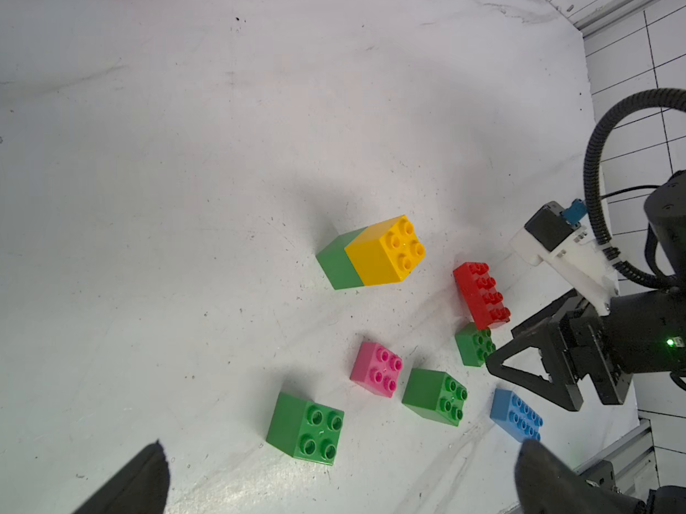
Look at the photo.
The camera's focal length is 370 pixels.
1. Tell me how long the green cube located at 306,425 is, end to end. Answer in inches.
Around 1.8 in long.
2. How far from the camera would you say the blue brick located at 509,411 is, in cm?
It's roughly 38.8 cm from the lens.
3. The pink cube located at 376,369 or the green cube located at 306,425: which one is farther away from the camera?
The pink cube is deeper.
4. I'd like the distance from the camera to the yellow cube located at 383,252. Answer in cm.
About 24.1 cm from the camera.
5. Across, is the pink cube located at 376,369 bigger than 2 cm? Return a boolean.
true
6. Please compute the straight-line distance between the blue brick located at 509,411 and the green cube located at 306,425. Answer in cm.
That's roughly 26.3 cm.
